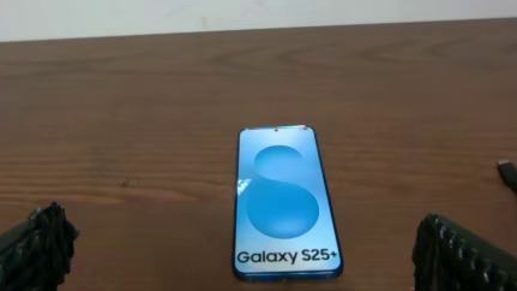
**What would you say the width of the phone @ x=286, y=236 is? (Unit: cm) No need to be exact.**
~7 cm

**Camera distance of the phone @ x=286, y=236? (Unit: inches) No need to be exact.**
~11 in

